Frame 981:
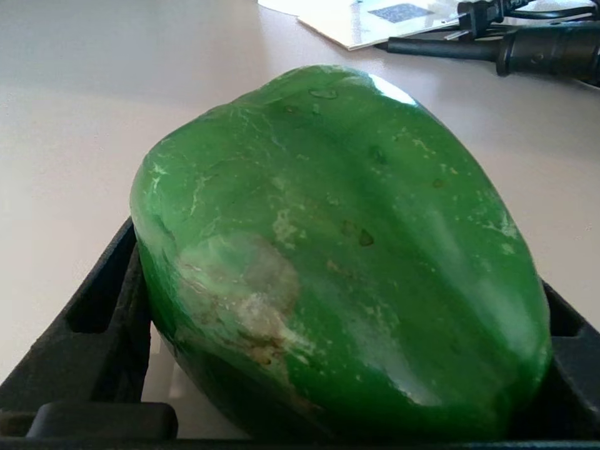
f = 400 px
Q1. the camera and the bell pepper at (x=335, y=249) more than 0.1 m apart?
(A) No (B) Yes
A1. (A)

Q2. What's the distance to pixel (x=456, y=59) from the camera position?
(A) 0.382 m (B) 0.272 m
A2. (B)

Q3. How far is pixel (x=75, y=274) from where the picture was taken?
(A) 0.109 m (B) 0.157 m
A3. (B)

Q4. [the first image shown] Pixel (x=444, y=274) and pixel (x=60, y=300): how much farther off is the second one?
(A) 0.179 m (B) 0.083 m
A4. (B)

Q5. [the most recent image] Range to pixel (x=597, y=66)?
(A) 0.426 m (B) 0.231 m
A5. (B)

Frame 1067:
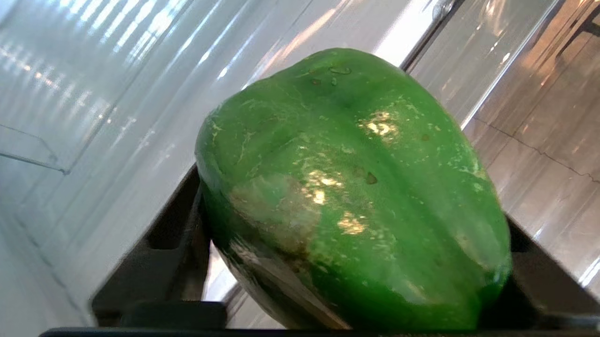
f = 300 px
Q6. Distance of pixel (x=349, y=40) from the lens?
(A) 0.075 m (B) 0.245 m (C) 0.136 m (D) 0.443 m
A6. (B)

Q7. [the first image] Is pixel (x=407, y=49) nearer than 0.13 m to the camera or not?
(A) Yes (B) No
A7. (B)

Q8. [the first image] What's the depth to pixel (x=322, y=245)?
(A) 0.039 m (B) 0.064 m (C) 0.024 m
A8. (B)

